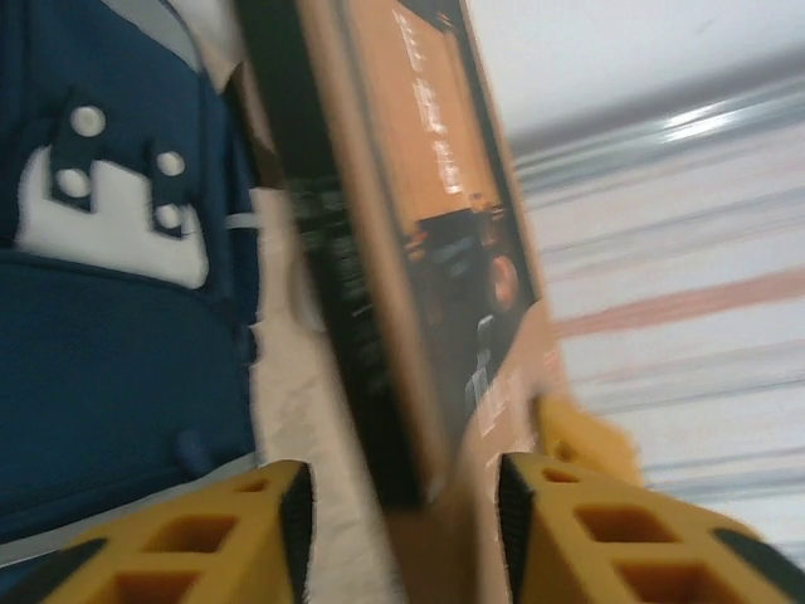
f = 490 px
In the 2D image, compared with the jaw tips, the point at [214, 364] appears higher.
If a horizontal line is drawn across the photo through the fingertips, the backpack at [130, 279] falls above it.
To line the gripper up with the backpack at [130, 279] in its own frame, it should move 13.8 cm to the left and 2.6 cm down.
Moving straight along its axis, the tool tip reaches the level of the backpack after 15.4 cm.
